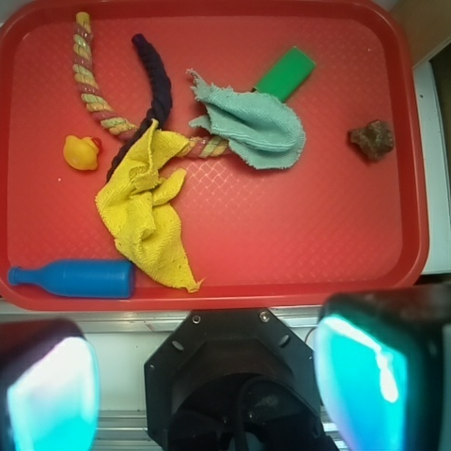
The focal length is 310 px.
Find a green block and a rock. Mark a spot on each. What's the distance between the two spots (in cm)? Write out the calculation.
Green block: at (286, 72), depth ≈ 28.0 cm
Rock: at (374, 139), depth ≈ 27.8 cm
Difference across the image ≈ 10.2 cm
Depth difference = 28.0 − 27.8 = 0.2 cm
Total distance = √(difference across the image² + depth difference²) = √(10.2² + 0.2²) = 10.2 cm
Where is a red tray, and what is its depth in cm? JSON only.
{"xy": [317, 255], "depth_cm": 28.5}
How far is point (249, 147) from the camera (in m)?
0.272
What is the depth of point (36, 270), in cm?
26.3
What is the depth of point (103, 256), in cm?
27.6
